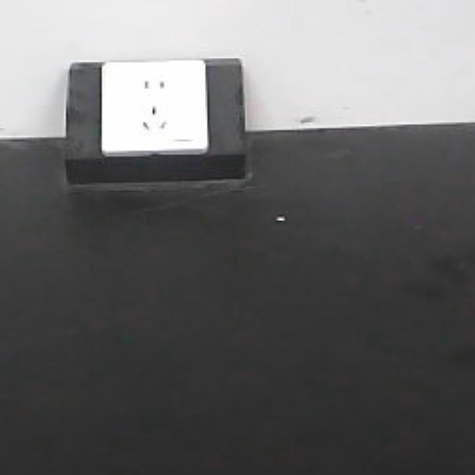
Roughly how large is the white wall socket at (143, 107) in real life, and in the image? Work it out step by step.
Actual size ~ 8.4 cm
Edges: (101, 109), (205, 106)
Apparent size = sqrt((205 - 101)**2 + (109 - 106)**2) = 104 px
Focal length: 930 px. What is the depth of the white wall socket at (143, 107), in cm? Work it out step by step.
Distance from the camera = focal length * actual size / apparent size = 930 * 8.4 / 104 = 75.1 cm
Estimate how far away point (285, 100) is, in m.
0.811
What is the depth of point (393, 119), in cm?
82.3
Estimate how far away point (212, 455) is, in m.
0.512
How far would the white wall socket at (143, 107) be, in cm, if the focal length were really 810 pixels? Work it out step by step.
Distance from the camera = focal length * actual size / apparent size = 810 * 8.4 / 104 = 65.4 cm
